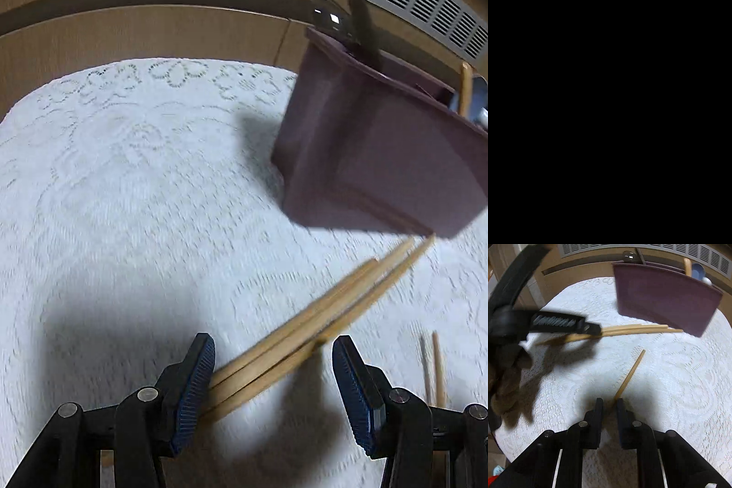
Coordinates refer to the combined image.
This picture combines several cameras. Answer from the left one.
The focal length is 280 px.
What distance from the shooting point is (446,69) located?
0.27m

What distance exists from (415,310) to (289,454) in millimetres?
122

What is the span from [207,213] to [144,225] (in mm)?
38

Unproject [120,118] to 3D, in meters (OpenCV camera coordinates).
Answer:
(-0.106, -0.107, 0.207)

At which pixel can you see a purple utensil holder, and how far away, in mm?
(381, 157), 129 mm

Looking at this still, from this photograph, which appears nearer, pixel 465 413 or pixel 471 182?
pixel 465 413

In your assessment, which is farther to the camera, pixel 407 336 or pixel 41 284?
pixel 407 336

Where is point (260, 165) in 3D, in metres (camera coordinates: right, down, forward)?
(0.011, -0.058, 0.201)

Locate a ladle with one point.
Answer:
(327, 12)

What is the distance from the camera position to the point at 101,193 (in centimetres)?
16.0

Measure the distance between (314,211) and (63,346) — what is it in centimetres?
15.5

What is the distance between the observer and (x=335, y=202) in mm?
158

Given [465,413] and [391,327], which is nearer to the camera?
[465,413]

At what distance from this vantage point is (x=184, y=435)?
0.226 ft

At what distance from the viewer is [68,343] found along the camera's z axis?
0.11 meters

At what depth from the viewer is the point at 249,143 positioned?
8.46 inches

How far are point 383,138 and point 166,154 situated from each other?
0.14m

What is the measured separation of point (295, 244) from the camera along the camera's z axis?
166 mm

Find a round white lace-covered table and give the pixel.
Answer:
(124, 194)

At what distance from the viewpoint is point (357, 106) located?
0.11m
